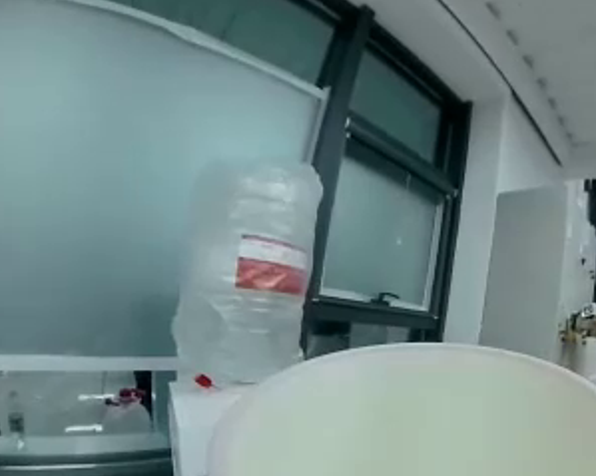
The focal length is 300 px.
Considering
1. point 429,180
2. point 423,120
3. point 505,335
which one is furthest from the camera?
point 423,120

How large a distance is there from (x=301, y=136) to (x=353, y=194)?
13.38 inches

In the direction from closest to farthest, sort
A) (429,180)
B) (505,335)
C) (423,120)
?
(505,335) < (429,180) < (423,120)

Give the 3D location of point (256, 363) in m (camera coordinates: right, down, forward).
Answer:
(-0.092, 0.235, 0.574)

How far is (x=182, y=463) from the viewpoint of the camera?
0.437m

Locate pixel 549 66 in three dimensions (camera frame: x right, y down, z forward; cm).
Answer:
(147.3, -128.9, 153.0)

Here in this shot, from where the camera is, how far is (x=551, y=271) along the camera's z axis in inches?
41.37

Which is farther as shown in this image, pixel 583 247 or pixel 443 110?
pixel 443 110

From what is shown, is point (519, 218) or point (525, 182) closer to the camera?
point (519, 218)

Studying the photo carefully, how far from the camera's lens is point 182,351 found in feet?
1.966

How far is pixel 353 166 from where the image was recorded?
1455mm

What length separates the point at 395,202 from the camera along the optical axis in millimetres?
1553

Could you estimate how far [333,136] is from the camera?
1.326 m

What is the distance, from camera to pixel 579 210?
3.777ft

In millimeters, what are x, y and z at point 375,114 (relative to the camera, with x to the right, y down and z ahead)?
(377, -682, 1641)

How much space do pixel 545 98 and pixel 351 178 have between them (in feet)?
5.593

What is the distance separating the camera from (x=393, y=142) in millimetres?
1462

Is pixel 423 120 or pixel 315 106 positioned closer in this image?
pixel 315 106

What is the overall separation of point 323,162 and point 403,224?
0.567 m

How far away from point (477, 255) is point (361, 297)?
2.265 ft

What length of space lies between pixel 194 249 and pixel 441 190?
1.443 metres

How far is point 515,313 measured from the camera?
3.749 ft

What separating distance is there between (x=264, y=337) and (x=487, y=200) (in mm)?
1487
